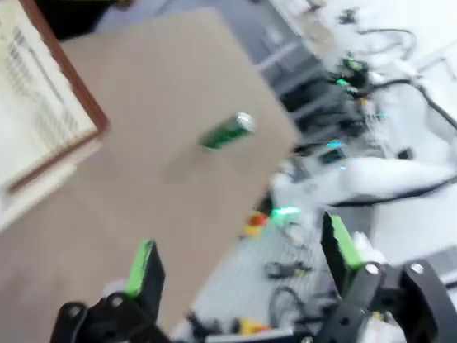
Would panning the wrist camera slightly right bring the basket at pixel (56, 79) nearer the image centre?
no

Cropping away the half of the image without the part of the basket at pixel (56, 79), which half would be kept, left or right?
left

